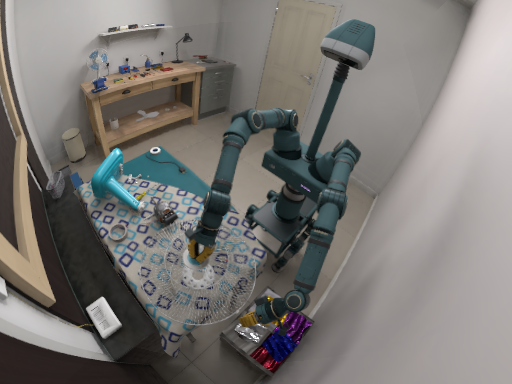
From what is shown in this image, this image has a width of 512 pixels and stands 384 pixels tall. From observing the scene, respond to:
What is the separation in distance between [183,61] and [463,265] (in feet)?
11.171

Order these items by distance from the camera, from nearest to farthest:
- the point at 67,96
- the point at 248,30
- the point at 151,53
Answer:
the point at 67,96, the point at 151,53, the point at 248,30

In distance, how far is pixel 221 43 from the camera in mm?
2906

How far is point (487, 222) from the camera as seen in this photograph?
0.268m

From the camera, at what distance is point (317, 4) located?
1.788 metres

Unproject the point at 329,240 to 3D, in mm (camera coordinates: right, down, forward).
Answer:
(220, 145, 616)

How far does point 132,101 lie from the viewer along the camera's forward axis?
2.518 m

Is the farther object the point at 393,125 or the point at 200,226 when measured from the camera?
the point at 393,125

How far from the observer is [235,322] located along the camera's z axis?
3.512 feet

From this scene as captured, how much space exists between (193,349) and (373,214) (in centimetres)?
198.4

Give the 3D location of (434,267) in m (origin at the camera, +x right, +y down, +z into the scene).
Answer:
(0.459, 0.194, 0.404)

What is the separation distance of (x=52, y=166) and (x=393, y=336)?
11.131 feet

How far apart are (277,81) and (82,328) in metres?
3.140

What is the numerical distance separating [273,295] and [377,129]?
208.1 centimetres

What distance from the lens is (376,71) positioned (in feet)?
6.026

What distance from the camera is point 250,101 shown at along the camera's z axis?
3154 millimetres

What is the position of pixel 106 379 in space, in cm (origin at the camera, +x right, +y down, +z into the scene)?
(-46.6, 58.4, 37.9)

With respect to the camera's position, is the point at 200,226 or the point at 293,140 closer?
the point at 200,226

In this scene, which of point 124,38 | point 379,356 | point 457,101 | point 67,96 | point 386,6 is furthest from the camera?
point 124,38

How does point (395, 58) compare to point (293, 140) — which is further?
point (395, 58)

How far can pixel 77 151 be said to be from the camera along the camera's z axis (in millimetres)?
1983

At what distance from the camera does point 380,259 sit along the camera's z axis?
89.8 centimetres

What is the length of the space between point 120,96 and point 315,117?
7.665 feet
